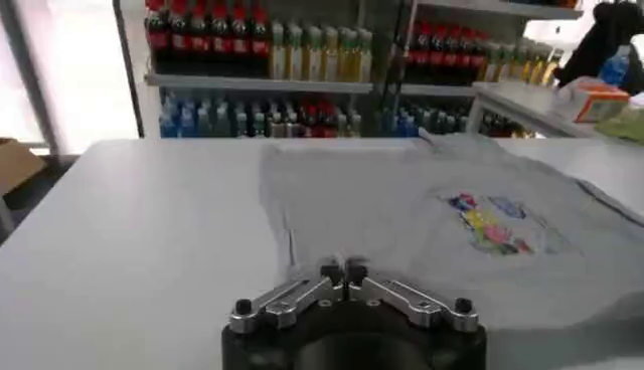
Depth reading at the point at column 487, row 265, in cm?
About 39.3cm

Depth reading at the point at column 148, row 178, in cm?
About 48.9cm

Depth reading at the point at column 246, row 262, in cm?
About 36.1cm

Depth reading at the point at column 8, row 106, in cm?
About 170.7cm

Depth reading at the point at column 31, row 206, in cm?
About 156.6cm

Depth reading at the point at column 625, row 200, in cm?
About 57.8cm

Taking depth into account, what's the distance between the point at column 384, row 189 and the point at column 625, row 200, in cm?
About 43.7cm

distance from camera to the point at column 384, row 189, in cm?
About 52.4cm

